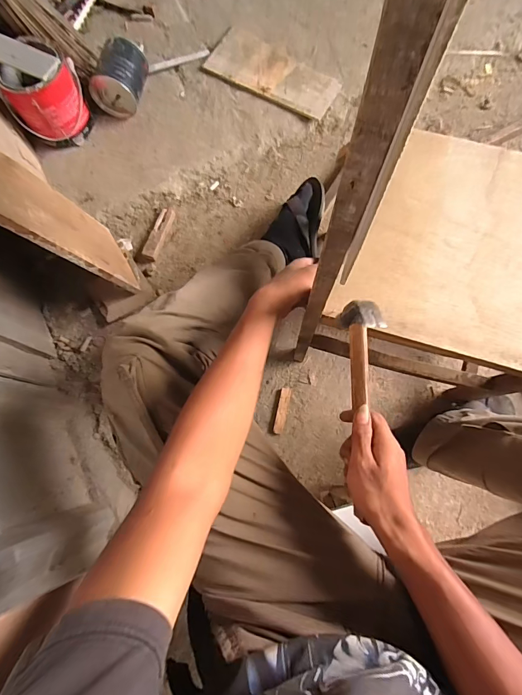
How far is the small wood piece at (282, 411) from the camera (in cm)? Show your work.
Endpoints: (286, 387), (277, 435)
Actual size ≈ 10.5 cm
Apparent size = √((286 − 277)² + (435 − 387)²) = 49 px
Focal length ≈ 370 px
Distance = focal length × actual size / apparent size = 370 × 10.5 / 49 = 79.3 cm
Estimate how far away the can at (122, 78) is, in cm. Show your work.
Endpoints: (132, 41), (107, 114)
Actual size ≈ 18.9 cm
Apparent size = √((132 − 107)² + (114 − 41)²) = 77 px
Distance = focal length × actual size / apparent size = 370 × 18.9 / 77 = 90.8 cm
